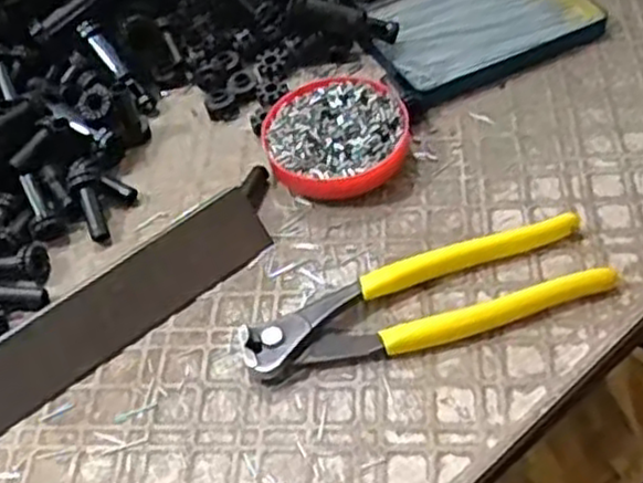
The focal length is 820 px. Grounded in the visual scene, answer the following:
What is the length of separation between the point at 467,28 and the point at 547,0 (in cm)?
6.1

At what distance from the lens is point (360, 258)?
0.407m

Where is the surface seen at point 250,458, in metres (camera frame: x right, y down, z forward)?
(-0.030, 0.090, 0.342)

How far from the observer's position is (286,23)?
50.5 cm

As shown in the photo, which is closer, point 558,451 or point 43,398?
point 43,398

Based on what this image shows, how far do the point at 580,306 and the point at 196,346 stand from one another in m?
0.177

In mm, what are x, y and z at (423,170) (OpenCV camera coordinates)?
(55, -38, 441)

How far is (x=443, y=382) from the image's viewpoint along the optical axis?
35.5 centimetres

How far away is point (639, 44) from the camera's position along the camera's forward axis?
1.623ft

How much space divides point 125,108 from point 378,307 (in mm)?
198

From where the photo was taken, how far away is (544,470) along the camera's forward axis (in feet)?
3.229

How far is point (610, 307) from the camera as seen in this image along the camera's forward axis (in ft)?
1.212

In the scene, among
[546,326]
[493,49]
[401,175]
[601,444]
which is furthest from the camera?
[601,444]

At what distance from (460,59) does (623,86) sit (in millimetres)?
94

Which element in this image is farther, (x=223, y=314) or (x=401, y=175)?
(x=401, y=175)

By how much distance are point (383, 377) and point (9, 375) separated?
0.169 meters

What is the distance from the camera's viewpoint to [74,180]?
43.4 cm

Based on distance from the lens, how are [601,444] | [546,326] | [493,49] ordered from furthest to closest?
[601,444] → [493,49] → [546,326]

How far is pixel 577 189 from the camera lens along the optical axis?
0.419 meters

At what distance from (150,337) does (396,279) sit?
0.395 ft

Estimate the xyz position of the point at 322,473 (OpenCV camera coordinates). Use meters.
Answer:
(0.000, 0.094, 0.334)

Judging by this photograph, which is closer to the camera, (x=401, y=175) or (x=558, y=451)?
(x=401, y=175)

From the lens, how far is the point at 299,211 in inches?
17.00
